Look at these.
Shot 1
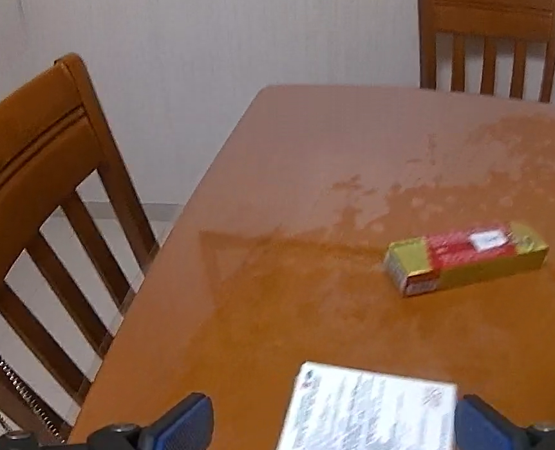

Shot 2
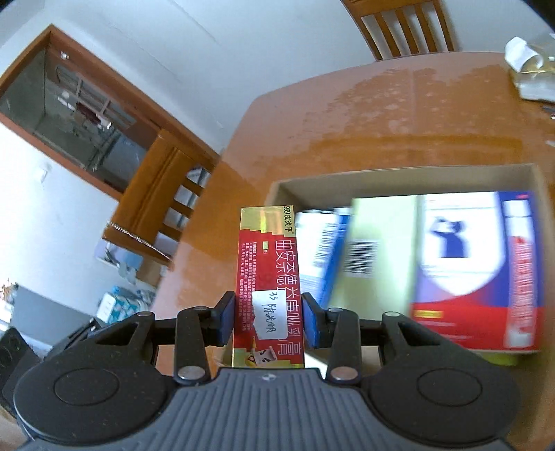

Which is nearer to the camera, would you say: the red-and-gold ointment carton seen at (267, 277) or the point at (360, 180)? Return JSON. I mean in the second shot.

{"value": "red-and-gold ointment carton seen at (267, 277)"}

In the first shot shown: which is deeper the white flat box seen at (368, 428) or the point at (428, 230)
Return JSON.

{"value": "point at (428, 230)"}

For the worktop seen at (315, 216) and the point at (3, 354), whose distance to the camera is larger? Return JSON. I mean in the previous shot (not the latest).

{"value": "point at (3, 354)"}

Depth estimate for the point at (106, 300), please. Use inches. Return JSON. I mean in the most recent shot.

{"value_in": 56.7}

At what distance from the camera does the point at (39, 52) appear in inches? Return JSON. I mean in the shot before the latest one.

{"value_in": 54.7}

